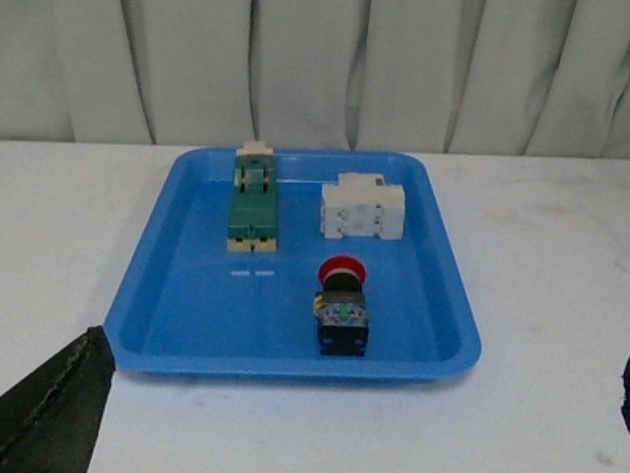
the surface at (606, 45) camera range (mm):
654
the surface at (373, 335) camera range (mm):
492
the surface at (356, 329) camera range (mm):
456
the surface at (524, 35) camera range (mm):
659
the surface at (261, 291) camera range (mm):
532
the surface at (429, 132) camera range (mm):
734
